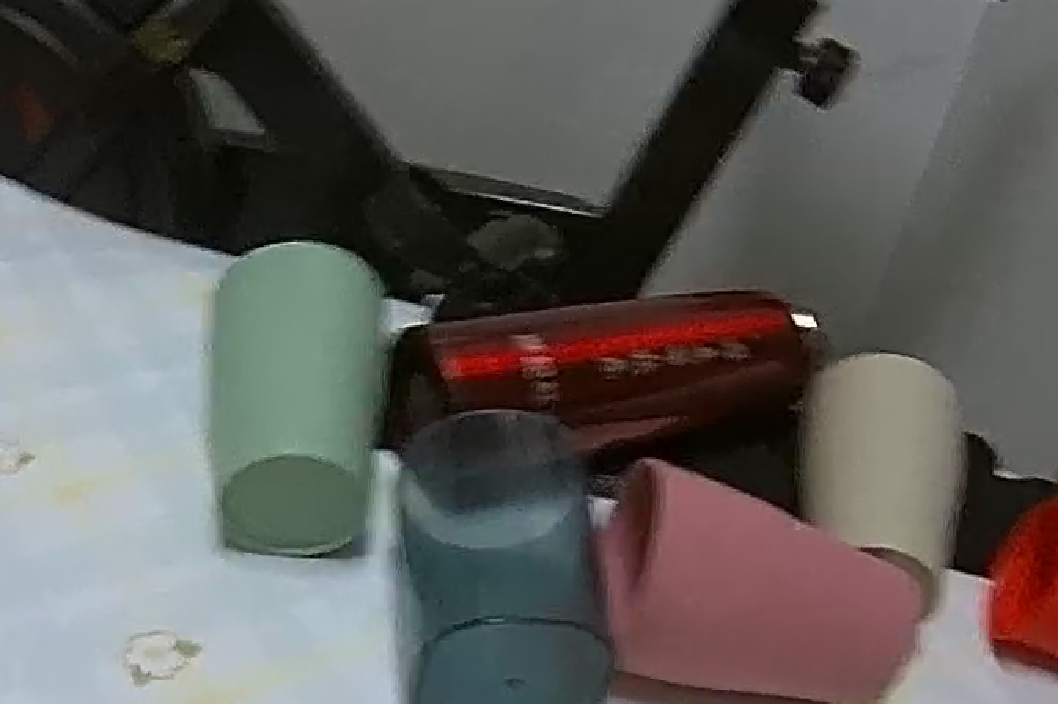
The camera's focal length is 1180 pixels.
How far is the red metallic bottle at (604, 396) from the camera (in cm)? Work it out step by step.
True size: about 5.7 cm
Edges: (594, 305), (610, 449)
Size in the image = sqrt((610 - 594)^2 + (449 - 305)^2) = 145 px
Distance from the camera = focal length * true size / size in the image = 1180 * 5.7 / 145 = 46.4 cm
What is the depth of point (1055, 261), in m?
0.78
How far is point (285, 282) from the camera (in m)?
0.42
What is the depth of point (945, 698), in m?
0.43
